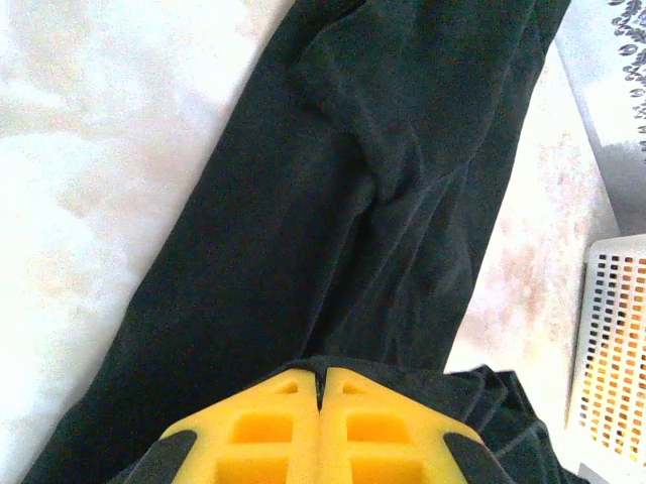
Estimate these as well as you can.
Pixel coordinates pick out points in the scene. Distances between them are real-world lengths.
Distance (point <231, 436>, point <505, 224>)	34.3 cm
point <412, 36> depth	22.9 cm
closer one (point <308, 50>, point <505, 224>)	point <308, 50>
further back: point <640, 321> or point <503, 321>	point <640, 321>
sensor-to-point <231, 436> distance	6.8 cm
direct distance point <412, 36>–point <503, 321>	26.6 cm
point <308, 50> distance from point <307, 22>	1.7 cm
